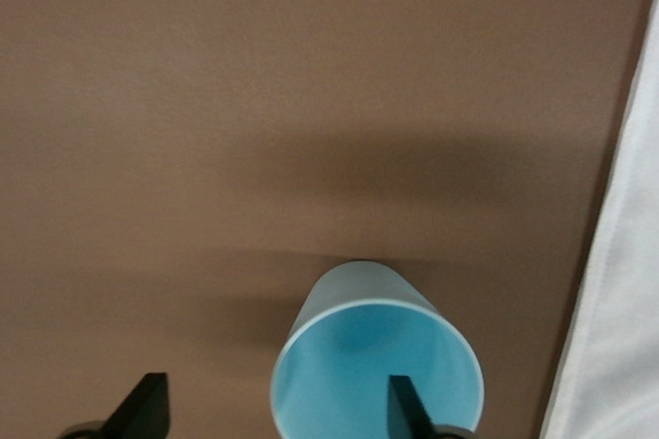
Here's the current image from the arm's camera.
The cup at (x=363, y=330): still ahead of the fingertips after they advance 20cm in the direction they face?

No

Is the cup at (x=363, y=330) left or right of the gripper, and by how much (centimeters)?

4.2cm to the right

